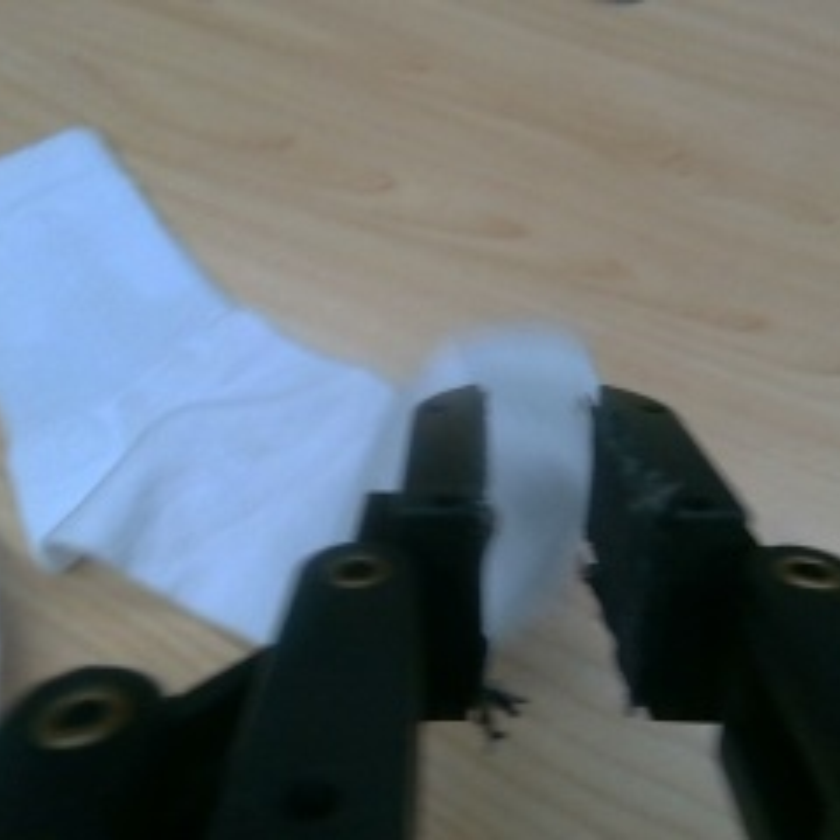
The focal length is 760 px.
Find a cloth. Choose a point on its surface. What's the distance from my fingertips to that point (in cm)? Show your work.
Where the fingertips would meet: at (520, 463), depth ≈ 11.2 cm
Cloth: at (201, 439), depth ≈ 21.7 cm
Forward = object depth − fingertip depth = 21.7 − 11.2 = 10.5 cm
Right of the fingertips ≈ -8.3 cm
Down from the fingertips ≈ -0.1 cm
Total distance = √(forward² + right² + down²) = √(10.5² + (-8.3)² + (-0.1)²) = 13.4 cm
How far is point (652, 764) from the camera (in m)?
0.181
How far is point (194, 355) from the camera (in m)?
0.230
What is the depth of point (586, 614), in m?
0.198
